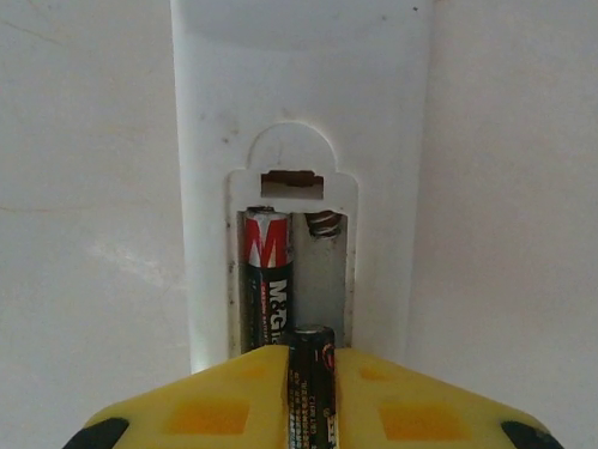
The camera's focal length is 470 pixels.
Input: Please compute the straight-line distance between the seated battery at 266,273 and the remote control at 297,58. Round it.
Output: 4 centimetres
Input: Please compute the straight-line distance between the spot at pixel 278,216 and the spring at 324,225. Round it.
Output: 1 centimetre
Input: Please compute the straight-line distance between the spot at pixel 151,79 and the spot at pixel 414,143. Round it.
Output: 6 centimetres
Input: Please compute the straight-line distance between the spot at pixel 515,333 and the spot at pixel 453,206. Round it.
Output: 4 centimetres
